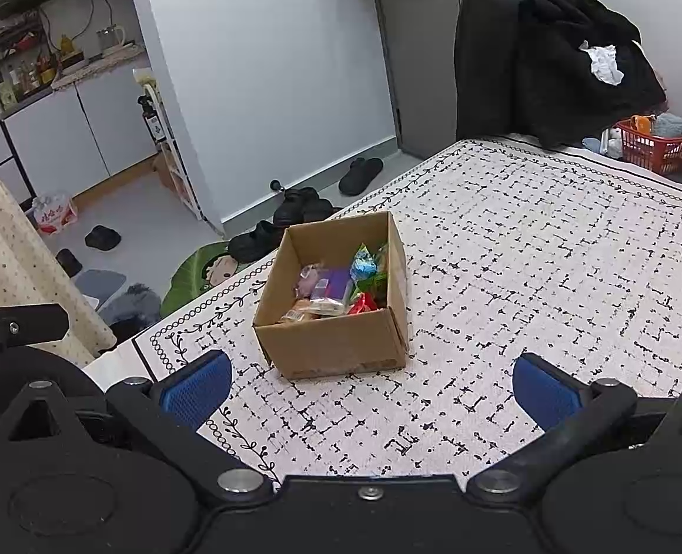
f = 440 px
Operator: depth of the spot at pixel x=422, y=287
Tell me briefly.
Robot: 0.6 m from the camera.
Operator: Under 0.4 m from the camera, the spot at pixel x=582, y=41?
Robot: No.
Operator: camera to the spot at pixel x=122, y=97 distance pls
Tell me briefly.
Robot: Maybe 2.2 m.
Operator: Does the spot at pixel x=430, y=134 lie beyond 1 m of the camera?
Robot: Yes.
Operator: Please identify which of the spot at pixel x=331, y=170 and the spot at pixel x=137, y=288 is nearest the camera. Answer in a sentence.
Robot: The spot at pixel x=137, y=288 is the nearer one.
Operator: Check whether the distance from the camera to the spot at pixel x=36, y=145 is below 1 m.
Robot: No.
